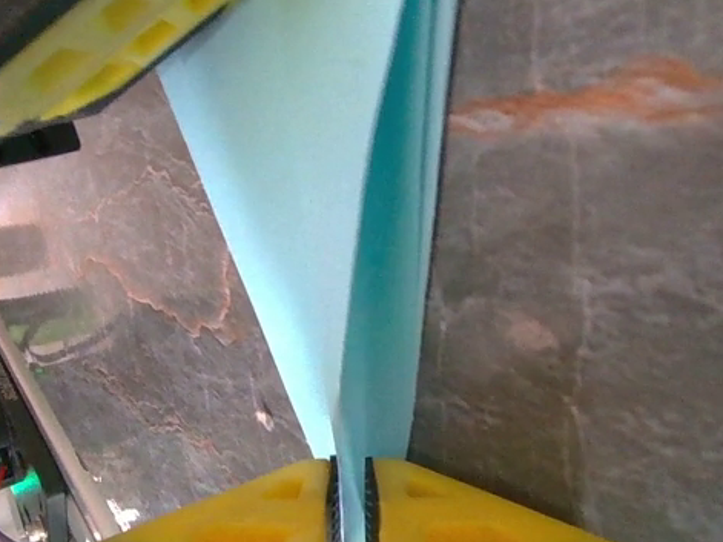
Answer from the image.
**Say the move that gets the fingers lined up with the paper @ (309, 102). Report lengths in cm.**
Left 0.7 cm, then up 5.4 cm

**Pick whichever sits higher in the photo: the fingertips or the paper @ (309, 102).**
The paper @ (309, 102)

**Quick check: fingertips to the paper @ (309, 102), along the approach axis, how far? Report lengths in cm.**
Roughly 2.5 cm

